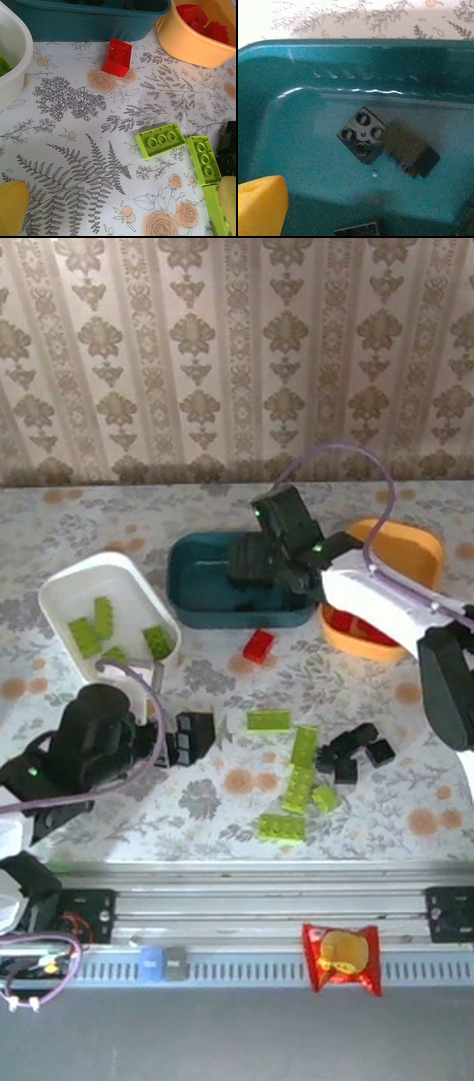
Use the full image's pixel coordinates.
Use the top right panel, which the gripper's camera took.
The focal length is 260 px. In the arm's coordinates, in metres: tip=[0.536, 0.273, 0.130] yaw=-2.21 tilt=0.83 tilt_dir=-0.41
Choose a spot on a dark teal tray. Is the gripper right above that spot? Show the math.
Dark teal tray: at (367, 48)
Where the gripper would land: (417, 187)
Offset right in the picture: about -0.019 m
Offset up in the picture: about 0.084 m
Picture right, in the arm's axes = (cos(yaw), sin(yaw)) = (cos(-2.21), sin(-2.21)) = (-0.597, -0.803)
Picture up, in the arm's axes = (-sin(yaw), cos(yaw)) = (0.803, -0.597)
Move = offset right * picture right + offset up * picture up = -0.019 * (-0.597, -0.803) + 0.084 * (0.803, -0.597) = (0.079, -0.035) m
Target = tip + move = (0.536, 0.273) + (0.079, -0.035) = (0.615, 0.238) m
Length of the move = sqrt(0.079^2 + (-0.035)^2) = 0.086 m
Lined up (within 0.02 m)? 0.086 >= 0.02, so no
